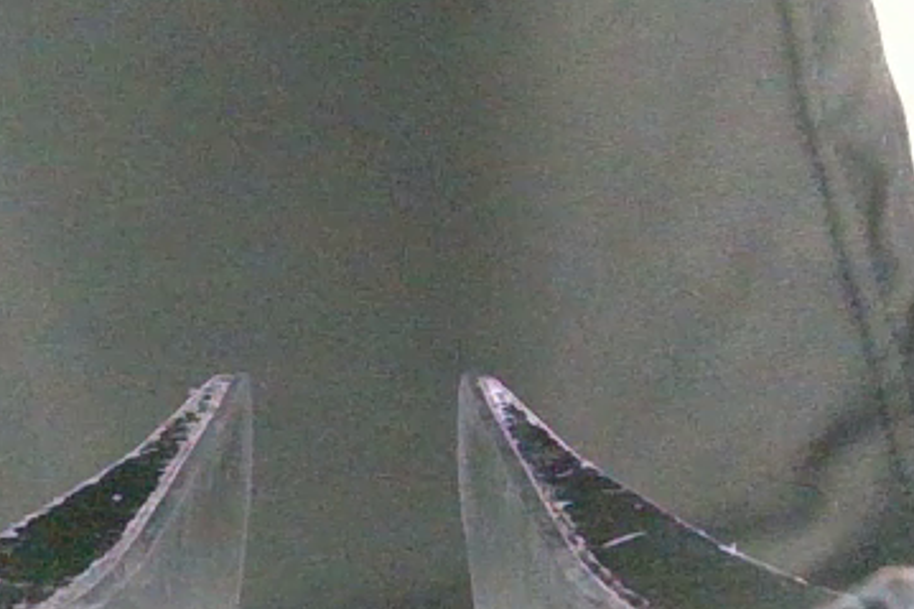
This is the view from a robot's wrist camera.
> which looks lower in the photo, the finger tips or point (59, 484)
point (59, 484)
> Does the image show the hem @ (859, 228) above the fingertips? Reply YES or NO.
YES
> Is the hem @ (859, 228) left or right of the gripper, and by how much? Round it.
11 cm to the right
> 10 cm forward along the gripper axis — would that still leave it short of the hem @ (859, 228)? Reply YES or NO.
NO
